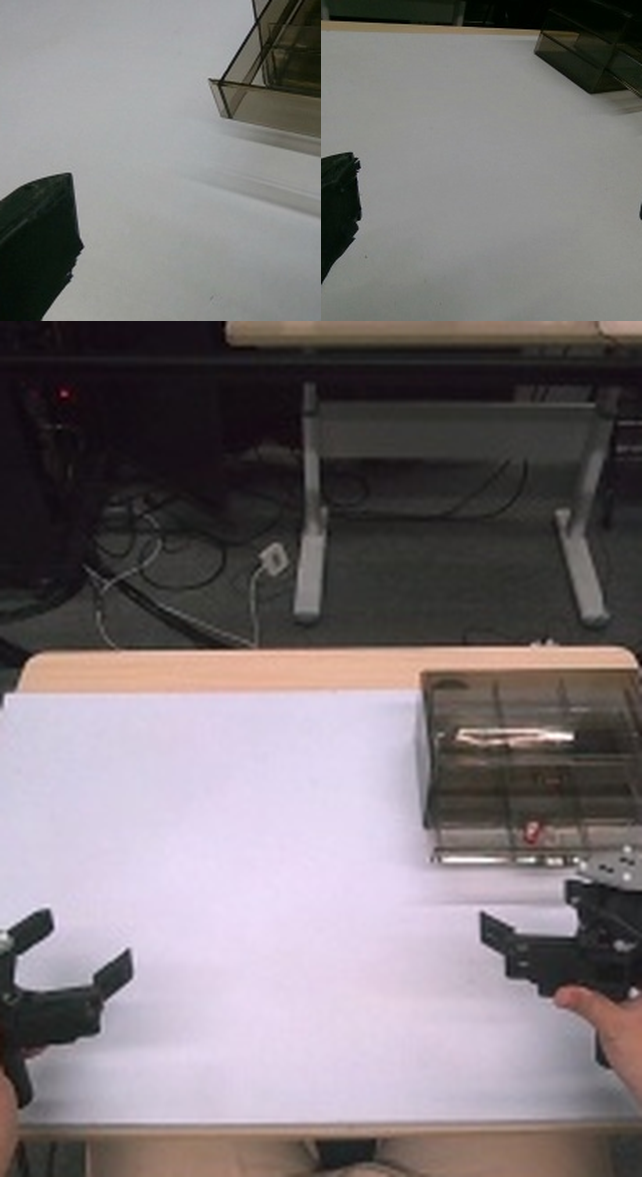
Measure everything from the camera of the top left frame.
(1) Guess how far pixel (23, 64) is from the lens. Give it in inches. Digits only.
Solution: 15.9
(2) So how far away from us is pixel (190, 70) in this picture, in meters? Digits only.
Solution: 0.302
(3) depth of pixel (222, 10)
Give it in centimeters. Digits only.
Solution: 35.1
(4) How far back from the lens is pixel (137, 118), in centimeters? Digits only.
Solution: 28.4
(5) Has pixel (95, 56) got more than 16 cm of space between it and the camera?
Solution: Yes
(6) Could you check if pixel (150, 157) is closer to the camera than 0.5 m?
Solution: Yes
